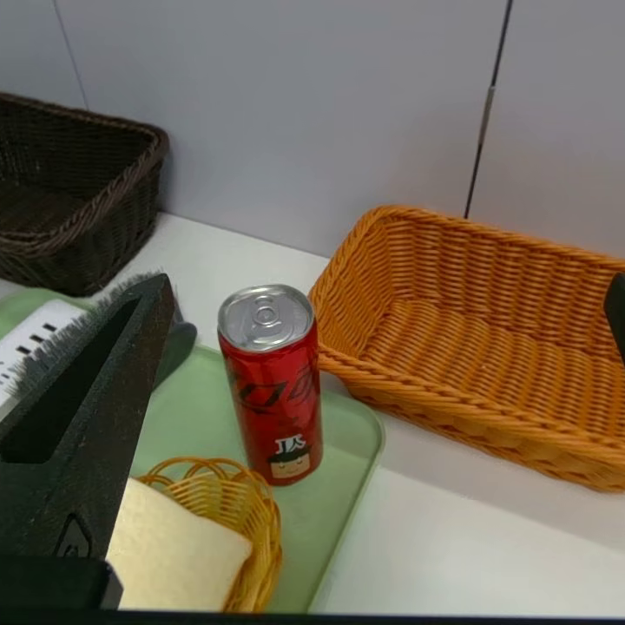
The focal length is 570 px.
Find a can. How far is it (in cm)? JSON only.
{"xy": [266, 315], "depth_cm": 32.0}
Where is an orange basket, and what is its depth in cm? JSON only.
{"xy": [467, 344], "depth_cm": 49.5}
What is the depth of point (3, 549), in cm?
6.0
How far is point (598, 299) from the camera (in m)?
0.465
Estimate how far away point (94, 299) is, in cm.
53.4
